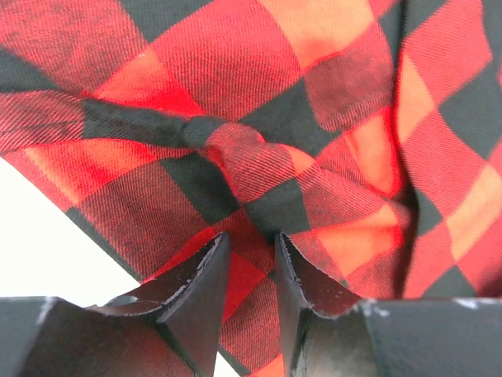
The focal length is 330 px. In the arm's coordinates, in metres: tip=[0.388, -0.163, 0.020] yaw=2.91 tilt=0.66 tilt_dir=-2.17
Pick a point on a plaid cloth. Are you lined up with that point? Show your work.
Plaid cloth: at (358, 127)
Going straight down, the gripper lands at: (251, 239)
Gap right in the image ≈ 0.055 m
Gap up in the image ≈ 0.050 m
Image right, in the arm's axes = (cos(yaw), sin(yaw)) = (cos(2.91), sin(2.91)) = (-0.973, 0.230)
Image up, in the arm's axes = (-sin(yaw), cos(yaw)) = (-0.230, -0.973)
Move = gap right × image right + gap up × image up = 0.055 × (-0.973, 0.230) + 0.050 × (-0.230, -0.973) = (-0.065, -0.036) m
New position = tip + move = (0.388, -0.163) + (-0.065, -0.036) = (0.323, -0.199) m
Length of the move = √((-0.065)² + (-0.036)²) = 0.074 m
Lined up (within 0.02 m)? 0.074 ≥ 0.02, so no
